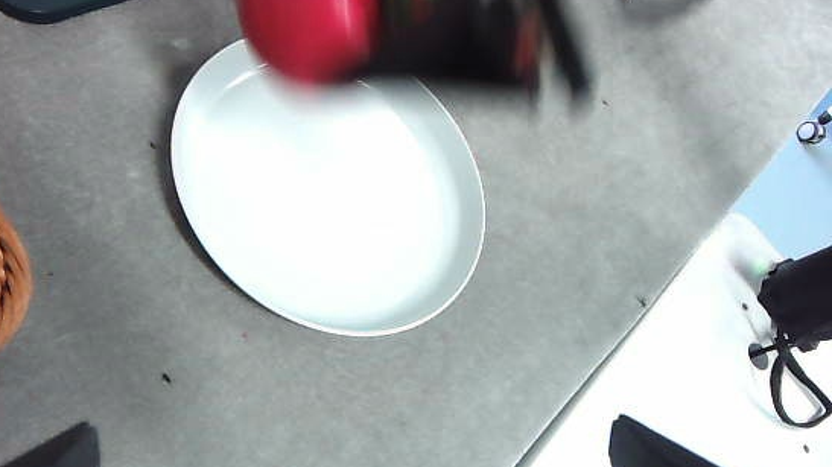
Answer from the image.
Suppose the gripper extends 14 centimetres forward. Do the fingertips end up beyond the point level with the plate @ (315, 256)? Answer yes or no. no
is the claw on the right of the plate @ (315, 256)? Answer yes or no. yes
